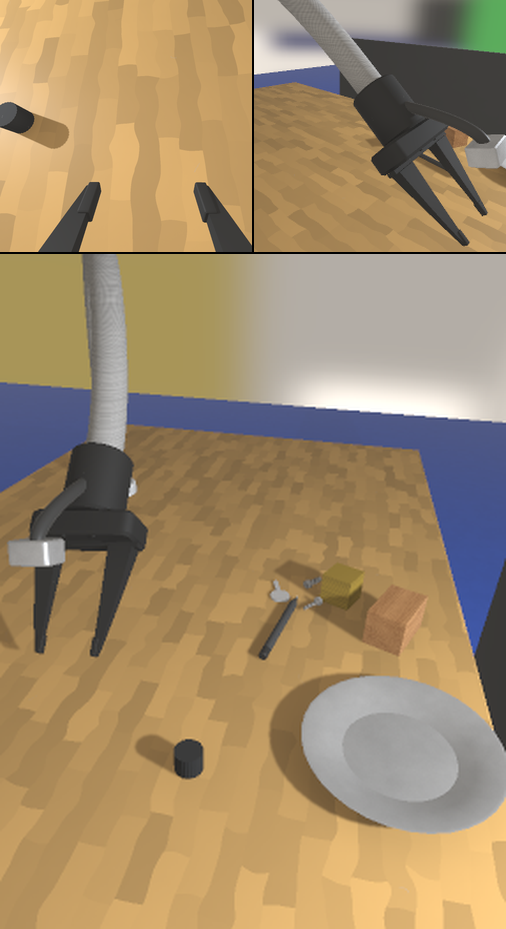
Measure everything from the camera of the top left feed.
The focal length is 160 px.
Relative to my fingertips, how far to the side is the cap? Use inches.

5.3 inches to the left

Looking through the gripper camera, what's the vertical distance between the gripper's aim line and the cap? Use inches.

0.3 inches up

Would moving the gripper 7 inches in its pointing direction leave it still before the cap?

no

